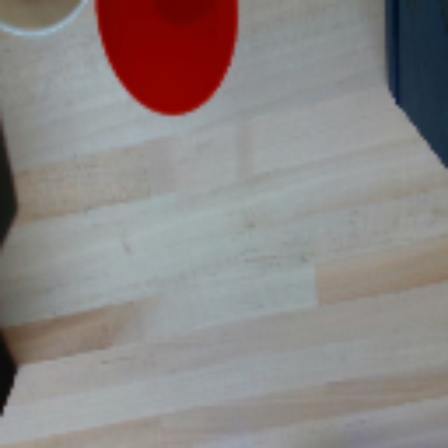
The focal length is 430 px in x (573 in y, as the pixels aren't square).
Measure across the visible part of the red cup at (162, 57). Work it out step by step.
Real size ≈ 6.3 cm
Edge pixels: (110, 57), (229, 57)
Size in pixels = 229 - 110 = 119 px
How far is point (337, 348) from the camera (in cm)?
40.4
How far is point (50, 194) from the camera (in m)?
0.341
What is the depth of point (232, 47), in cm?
22.6
